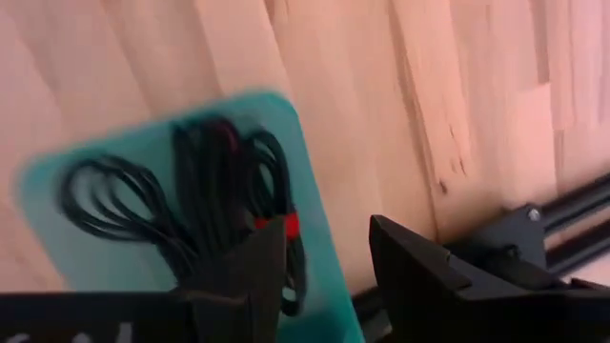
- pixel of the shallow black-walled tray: Not in the image.
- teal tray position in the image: <43, 201>
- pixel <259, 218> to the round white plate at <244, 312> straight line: Not found.
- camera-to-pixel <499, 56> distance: 247mm.
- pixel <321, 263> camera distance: 237mm.
